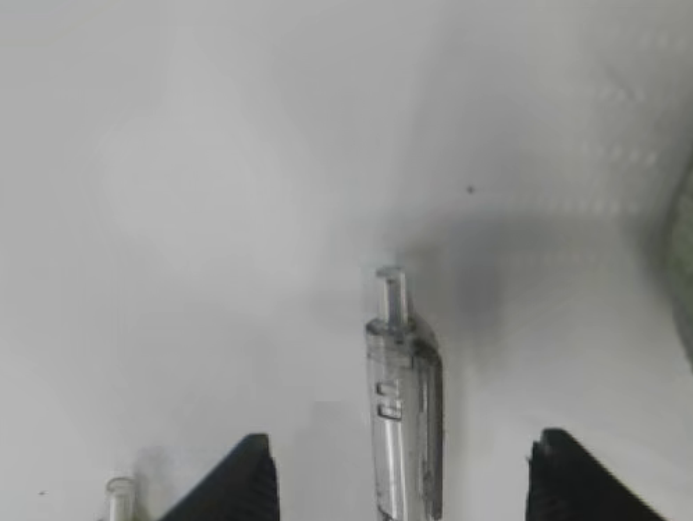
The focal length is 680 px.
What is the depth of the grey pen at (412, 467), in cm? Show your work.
Actual size: about 1.4 cm
Endpoints: (376, 469), (441, 466)
Size in pixels = sqrt((441 - 376)^2 + (469 - 466)^2) = 65 px
Depth = focal length * actual size / size in pixels = 680 * 1.4 / 65 = 14.6 cm
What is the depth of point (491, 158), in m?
0.133
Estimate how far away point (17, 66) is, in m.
0.125
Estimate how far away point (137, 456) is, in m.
0.151
